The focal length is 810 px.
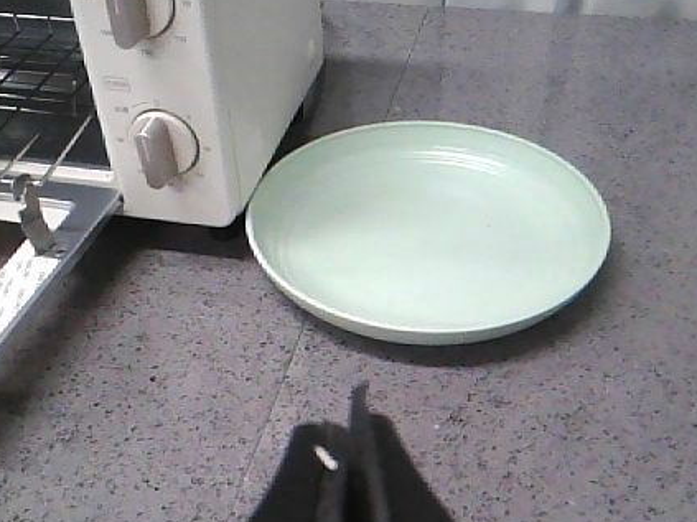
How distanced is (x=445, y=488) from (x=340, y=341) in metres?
0.097

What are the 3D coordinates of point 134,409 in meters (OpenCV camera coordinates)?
(-0.099, 0.068, 0.373)

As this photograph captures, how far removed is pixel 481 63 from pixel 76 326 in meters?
0.392

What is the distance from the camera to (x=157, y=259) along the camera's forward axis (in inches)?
18.11

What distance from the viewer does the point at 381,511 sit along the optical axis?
3.41 inches

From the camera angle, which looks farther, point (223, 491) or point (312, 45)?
point (312, 45)

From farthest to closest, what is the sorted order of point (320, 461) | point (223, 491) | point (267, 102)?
point (267, 102) > point (223, 491) > point (320, 461)

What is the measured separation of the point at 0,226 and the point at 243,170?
0.541 ft

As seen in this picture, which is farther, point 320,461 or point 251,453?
point 251,453

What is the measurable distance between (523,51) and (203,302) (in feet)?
1.234

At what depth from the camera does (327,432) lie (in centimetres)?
11.5

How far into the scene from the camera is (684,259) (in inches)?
17.86

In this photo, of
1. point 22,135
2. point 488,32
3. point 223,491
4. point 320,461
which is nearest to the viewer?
point 320,461

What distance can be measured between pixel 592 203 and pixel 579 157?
9.7 centimetres

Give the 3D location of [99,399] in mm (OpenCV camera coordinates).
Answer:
(-116, 65, 378)

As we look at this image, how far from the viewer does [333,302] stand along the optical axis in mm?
419

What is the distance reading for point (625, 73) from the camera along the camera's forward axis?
63.5cm

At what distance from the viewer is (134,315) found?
1.391ft

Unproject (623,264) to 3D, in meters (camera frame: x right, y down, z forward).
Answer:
(0.151, 0.002, 0.452)

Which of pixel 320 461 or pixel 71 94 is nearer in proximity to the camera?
pixel 320 461

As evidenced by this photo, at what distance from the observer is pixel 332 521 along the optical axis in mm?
86

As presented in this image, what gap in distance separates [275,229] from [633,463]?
221mm

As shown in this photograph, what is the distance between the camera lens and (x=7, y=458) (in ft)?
1.155
